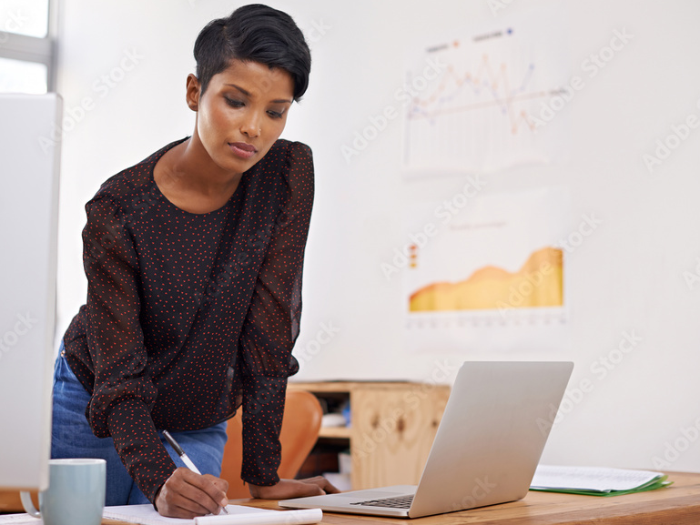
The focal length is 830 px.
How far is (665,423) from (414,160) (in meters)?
1.25

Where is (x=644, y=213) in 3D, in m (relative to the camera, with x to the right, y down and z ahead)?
(0.85, -0.14, 2.43)

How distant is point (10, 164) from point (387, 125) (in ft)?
8.23

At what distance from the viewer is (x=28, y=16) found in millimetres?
4432

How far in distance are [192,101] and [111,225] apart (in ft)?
0.84

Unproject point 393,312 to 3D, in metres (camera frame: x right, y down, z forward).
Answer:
(0.16, 0.18, 3.06)

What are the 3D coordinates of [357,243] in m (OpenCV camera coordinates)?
(0.03, -0.07, 3.23)

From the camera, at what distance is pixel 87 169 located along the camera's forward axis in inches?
169

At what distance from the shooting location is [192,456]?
4.33 feet

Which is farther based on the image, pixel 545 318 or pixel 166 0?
pixel 166 0

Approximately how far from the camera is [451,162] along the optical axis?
2.91 meters

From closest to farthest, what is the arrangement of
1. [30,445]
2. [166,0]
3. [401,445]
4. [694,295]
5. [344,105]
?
[30,445]
[694,295]
[401,445]
[344,105]
[166,0]

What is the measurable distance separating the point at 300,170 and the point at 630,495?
69 centimetres

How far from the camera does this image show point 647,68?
8.04 feet

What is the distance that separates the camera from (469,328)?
2.81 m

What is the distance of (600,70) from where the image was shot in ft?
8.37

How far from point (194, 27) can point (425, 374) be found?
2061 millimetres

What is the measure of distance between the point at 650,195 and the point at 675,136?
0.18 m

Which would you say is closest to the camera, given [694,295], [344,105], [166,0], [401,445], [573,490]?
[573,490]

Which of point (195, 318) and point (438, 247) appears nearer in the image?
point (195, 318)

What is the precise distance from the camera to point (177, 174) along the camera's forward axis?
128 cm

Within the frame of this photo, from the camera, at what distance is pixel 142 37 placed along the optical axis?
4.12 metres

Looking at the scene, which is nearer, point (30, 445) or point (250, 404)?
point (30, 445)
